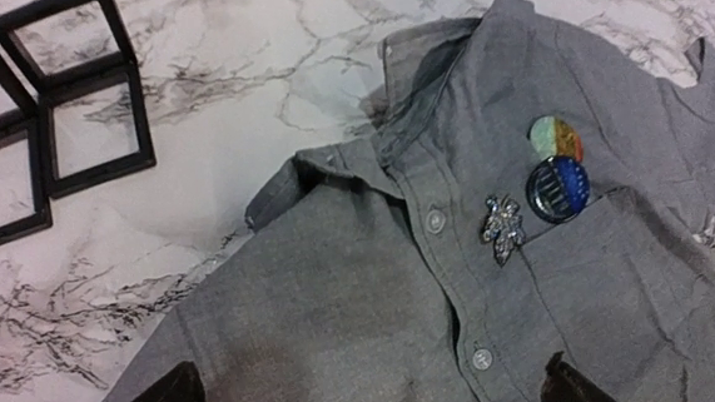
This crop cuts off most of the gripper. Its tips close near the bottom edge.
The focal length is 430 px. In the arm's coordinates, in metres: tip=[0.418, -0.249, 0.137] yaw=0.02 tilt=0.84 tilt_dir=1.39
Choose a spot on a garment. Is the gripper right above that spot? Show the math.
Garment: pixel (339, 343)
Going straight down, the gripper lands at: (326, 365)
Error right in the picture: about 0.006 m
Error up in the picture: about 0.010 m
Picture right, in the arm's axes = (cos(yaw), sin(yaw)) = (cos(0.02), sin(0.02)) = (1.000, 0.020)
Picture up, in the arm's axes = (-sin(yaw), cos(yaw)) = (-0.020, 1.000)
Move = error right * picture right + error up * picture up = 0.006 * (1.000, 0.020) + 0.010 * (-0.020, 1.000) = (0.006, 0.010) m
Goal = tip + move = (0.418, -0.249) + (0.006, 0.010) = (0.424, -0.239) m
Length of the move = sqrt(0.006^2 + 0.010^2) = 0.012 m
Lined up (within 0.02 m)? 0.012 < 0.02, so yes
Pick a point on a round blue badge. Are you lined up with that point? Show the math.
Round blue badge: pixel (560, 188)
Going straight down, the gripper lands at: (326, 365)
Error right in the picture: about 0.144 m
Error up in the picture: about 0.098 m
Picture right, in the arm's axes = (cos(yaw), sin(yaw)) = (cos(0.02), sin(0.02)) = (1.000, 0.020)
Picture up, in the arm's axes = (-sin(yaw), cos(yaw)) = (-0.020, 1.000)
Move = error right * picture right + error up * picture up = 0.144 * (1.000, 0.020) + 0.098 * (-0.020, 1.000) = (0.142, 0.101) m
Goal = tip + move = (0.418, -0.249) + (0.142, 0.101) = (0.560, -0.148) m
Length of the move = sqrt(0.142^2 + 0.101^2) = 0.174 m
Lined up (within 0.02 m)? 0.174 >= 0.02, so no
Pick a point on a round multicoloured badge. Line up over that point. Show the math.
Round multicoloured badge: pixel (557, 138)
Going straight down, the gripper lands at: (326, 365)
Error right in the picture: about 0.149 m
Error up in the picture: about 0.134 m
Picture right, in the arm's axes = (cos(yaw), sin(yaw)) = (cos(0.02), sin(0.02)) = (1.000, 0.020)
Picture up, in the arm's axes = (-sin(yaw), cos(yaw)) = (-0.020, 1.000)
Move = error right * picture right + error up * picture up = 0.149 * (1.000, 0.020) + 0.134 * (-0.020, 1.000) = (0.146, 0.137) m
Goal = tip + move = (0.418, -0.249) + (0.146, 0.137) = (0.564, -0.112) m
Length of the move = sqrt(0.146^2 + 0.137^2) = 0.200 m
Lined up to begin with (within 0.02 m)? 0.200 >= 0.02, so no
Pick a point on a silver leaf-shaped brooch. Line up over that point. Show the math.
Silver leaf-shaped brooch: pixel (501, 226)
Going straight down, the gripper lands at: (326, 365)
Error right in the picture: about 0.100 m
Error up in the picture: about 0.074 m
Picture right, in the arm's axes = (cos(yaw), sin(yaw)) = (cos(0.02), sin(0.02)) = (1.000, 0.020)
Picture up, in the arm's axes = (-sin(yaw), cos(yaw)) = (-0.020, 1.000)
Move = error right * picture right + error up * picture up = 0.100 * (1.000, 0.020) + 0.074 * (-0.020, 1.000) = (0.099, 0.076) m
Goal = tip + move = (0.418, -0.249) + (0.099, 0.076) = (0.517, -0.173) m
Length of the move = sqrt(0.099^2 + 0.076^2) = 0.125 m
Lined up to begin with (within 0.02 m)? 0.125 >= 0.02, so no
